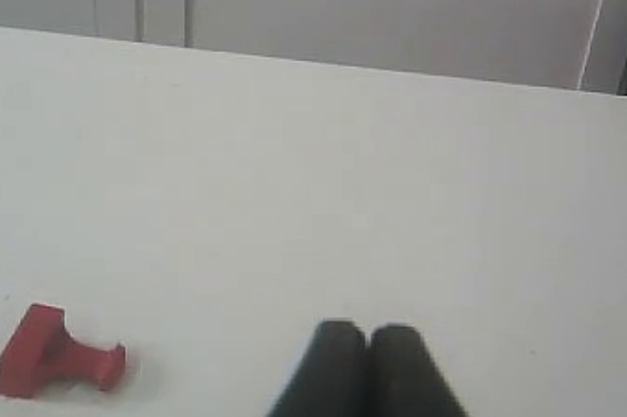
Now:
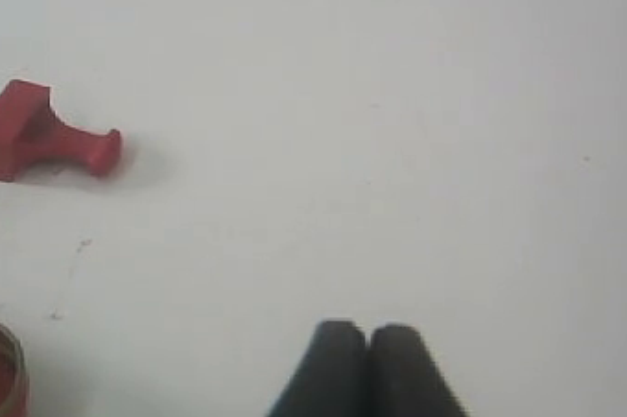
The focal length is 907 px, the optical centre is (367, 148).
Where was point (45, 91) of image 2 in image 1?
[60, 313]
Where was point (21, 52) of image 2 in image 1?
[37, 267]
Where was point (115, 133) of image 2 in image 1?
[120, 348]
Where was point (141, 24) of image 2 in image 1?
[141, 232]
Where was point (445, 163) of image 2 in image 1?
hidden
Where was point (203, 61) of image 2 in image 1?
[197, 268]
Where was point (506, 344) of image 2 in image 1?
out of view
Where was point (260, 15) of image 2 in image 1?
[247, 217]
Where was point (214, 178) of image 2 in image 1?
[207, 386]
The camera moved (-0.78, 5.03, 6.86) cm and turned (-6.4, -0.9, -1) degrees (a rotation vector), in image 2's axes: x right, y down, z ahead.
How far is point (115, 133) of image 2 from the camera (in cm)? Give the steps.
Match in image 1: (120, 348)
Lens distortion: small
Without the rotation = (120, 348) rotated by (6.4, 0.9, 1) degrees = (137, 239)
Parallax in y = 239 - 133 = 106 px
Pixels from centre = 239 - 148 = 91 px
Depth = (focal length * move down - pixels from centre * move ahead) / parallax = (907 * 5.03 - 91 * 6.86) / 106 = (4562.21 - 624.26) / 106 = 3937.95 / 106 = 37.2 cm
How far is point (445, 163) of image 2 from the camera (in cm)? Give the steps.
Match in image 1: hidden, so can't triangulate
Depth ~ 40.5 cm
